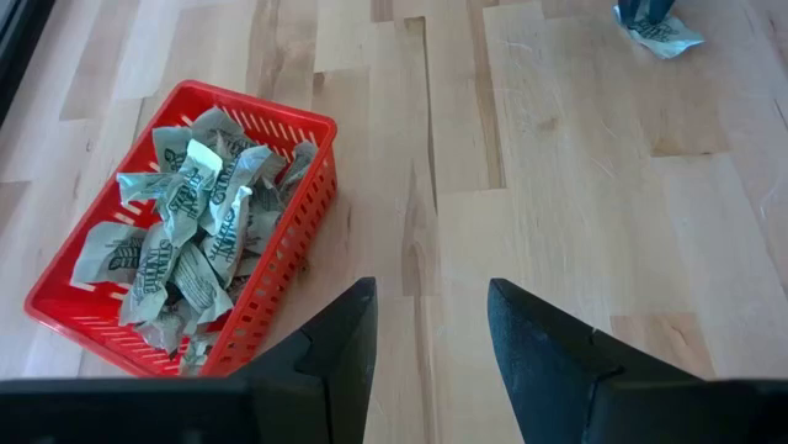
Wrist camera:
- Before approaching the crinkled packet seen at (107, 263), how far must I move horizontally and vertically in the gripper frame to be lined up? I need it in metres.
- Move the gripper 0.164 m left and 0.035 m down.
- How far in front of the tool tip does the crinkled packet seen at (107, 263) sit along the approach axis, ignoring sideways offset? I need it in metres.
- Roughly 0.093 m ahead of the tips.
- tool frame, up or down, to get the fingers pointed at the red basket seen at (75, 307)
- In the end effector's frame, the vertical direction toward the red basket seen at (75, 307) is down.
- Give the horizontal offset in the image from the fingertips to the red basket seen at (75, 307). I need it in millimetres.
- From here, 183 mm left.
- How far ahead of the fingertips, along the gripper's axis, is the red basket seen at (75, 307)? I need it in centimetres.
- About 8.6 cm.
